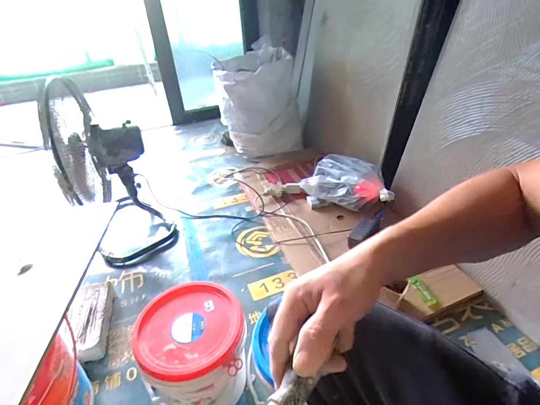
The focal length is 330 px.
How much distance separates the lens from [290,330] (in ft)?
0.956

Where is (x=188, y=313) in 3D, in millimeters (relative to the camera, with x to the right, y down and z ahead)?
(-162, 219, 654)

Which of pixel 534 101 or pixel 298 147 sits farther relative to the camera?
pixel 298 147

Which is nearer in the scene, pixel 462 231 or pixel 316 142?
pixel 462 231

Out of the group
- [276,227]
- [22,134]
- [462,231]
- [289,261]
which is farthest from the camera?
[22,134]

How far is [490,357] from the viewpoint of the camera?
0.752m

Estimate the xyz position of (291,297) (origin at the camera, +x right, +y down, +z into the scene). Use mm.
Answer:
(20, 86, 301)

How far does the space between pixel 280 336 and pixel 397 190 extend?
0.951 metres

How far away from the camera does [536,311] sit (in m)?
0.756

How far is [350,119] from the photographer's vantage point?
55.66 inches

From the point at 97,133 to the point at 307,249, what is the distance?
0.718 meters

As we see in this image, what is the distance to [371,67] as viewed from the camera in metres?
1.149

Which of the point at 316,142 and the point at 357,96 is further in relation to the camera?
the point at 316,142

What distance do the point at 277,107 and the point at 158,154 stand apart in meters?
0.637

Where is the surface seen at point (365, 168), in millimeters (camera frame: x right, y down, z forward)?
(323, -116, 1116)

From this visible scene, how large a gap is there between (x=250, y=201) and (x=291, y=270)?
39.8 cm

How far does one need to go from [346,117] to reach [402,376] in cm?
120.5

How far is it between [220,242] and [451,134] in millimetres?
788

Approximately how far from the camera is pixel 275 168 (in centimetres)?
149.9

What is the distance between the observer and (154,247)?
109.8 cm

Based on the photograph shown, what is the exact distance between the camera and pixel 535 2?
0.780 metres

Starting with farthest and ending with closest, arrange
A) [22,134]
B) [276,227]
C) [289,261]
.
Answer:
[22,134], [276,227], [289,261]

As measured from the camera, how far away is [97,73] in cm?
243.3
